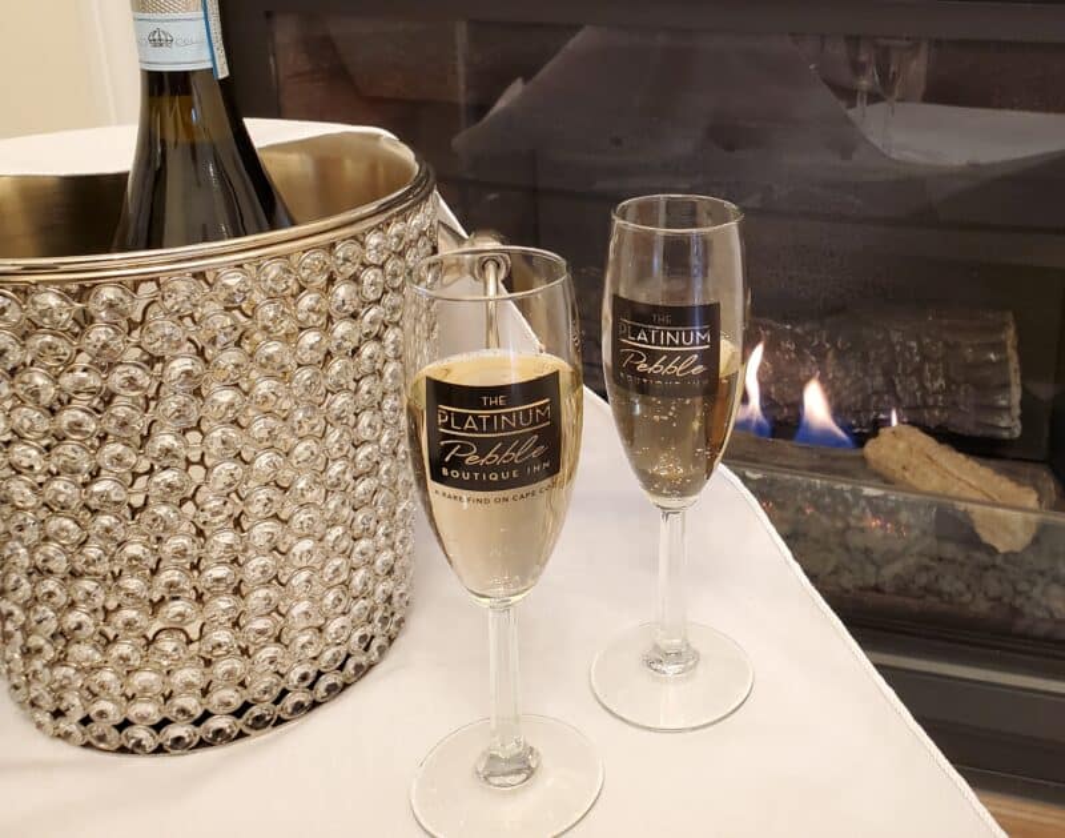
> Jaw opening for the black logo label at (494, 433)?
about 0.042 m
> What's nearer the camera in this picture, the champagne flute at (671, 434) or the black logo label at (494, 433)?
the black logo label
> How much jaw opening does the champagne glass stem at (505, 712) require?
about 0.009 m
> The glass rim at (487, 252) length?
about 0.053 m
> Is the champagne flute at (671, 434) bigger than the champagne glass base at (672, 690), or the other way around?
the champagne flute
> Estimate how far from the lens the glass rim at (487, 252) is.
about 0.579 m
